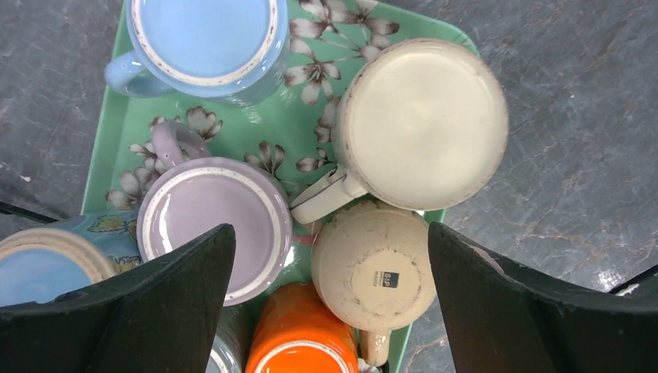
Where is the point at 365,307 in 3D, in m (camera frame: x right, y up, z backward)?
(0.021, -0.081, -0.227)

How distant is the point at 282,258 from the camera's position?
225 mm

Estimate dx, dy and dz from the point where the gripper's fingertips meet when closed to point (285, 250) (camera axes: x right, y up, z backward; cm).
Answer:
(-3.1, -2.4, -7.6)

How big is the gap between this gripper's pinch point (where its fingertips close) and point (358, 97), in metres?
0.08

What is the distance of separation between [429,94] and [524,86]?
17.3 cm

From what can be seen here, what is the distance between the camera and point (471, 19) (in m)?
0.30

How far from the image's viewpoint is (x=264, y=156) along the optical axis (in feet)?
0.99

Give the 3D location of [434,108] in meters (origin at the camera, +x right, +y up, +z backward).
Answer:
(0.059, 0.047, -0.198)

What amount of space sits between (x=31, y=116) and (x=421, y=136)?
1.092 feet

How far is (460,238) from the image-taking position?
0.12m

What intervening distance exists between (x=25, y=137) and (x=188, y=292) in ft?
1.01

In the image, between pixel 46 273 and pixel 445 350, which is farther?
pixel 445 350

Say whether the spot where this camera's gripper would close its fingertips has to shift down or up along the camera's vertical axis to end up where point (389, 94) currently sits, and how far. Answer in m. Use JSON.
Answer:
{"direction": "up", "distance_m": 0.072}

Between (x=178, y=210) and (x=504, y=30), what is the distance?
317mm

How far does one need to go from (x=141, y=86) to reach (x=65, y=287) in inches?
5.81

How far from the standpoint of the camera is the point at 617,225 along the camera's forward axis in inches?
12.97

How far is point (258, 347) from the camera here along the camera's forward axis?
234mm

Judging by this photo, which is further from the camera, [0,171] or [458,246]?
[0,171]

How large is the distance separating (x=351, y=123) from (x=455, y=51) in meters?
0.07

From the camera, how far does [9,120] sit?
0.29 metres

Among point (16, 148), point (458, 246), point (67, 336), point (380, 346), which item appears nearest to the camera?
point (67, 336)

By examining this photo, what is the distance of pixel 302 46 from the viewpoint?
0.29 meters

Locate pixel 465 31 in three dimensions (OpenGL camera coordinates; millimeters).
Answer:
(120, 143, -305)

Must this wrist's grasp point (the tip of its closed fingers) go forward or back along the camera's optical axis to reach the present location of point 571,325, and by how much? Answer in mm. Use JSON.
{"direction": "back", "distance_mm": 90}

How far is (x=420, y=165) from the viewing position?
200mm

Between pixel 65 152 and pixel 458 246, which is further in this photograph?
pixel 65 152

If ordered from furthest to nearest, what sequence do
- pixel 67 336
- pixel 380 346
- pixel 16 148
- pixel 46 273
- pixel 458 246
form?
1. pixel 16 148
2. pixel 380 346
3. pixel 46 273
4. pixel 458 246
5. pixel 67 336
